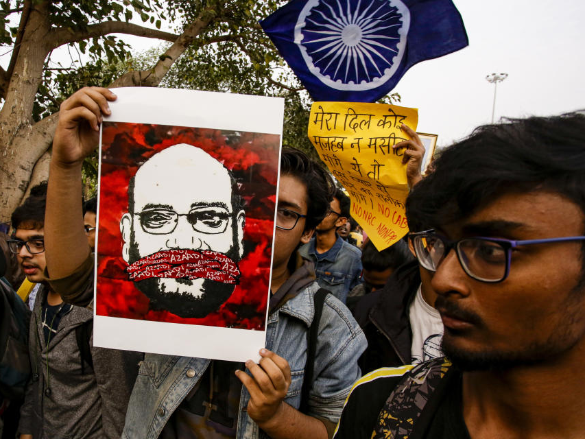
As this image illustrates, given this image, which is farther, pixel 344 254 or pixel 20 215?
pixel 344 254

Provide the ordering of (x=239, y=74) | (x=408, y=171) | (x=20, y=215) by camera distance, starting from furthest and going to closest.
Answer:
(x=239, y=74)
(x=20, y=215)
(x=408, y=171)

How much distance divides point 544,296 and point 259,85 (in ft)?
28.5

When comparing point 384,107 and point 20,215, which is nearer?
point 384,107

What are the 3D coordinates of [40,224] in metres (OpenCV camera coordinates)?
(-1.34, 0.03, 2.19)

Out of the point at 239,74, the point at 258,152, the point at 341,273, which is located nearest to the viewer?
the point at 258,152

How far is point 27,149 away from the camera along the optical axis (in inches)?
208

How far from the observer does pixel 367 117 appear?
1825 mm

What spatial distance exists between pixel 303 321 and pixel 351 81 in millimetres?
1360

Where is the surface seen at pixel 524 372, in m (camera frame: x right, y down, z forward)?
(0.50, 0.33, 0.87)

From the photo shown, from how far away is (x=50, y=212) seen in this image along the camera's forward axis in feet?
4.18

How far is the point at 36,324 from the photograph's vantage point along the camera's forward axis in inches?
79.8

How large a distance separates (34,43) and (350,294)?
517 centimetres

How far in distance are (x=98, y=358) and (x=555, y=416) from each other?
64.9 inches

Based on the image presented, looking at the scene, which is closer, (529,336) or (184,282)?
(529,336)

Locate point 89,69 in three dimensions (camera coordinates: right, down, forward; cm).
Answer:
(-329, -243, 668)

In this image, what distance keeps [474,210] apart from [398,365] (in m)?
1.19

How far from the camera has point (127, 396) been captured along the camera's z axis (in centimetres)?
174

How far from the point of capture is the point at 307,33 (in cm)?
223

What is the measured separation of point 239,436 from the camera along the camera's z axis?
1262mm

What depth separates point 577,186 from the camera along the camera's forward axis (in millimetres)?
810

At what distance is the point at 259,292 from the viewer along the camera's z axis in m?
1.21

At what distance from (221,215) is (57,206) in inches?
20.2
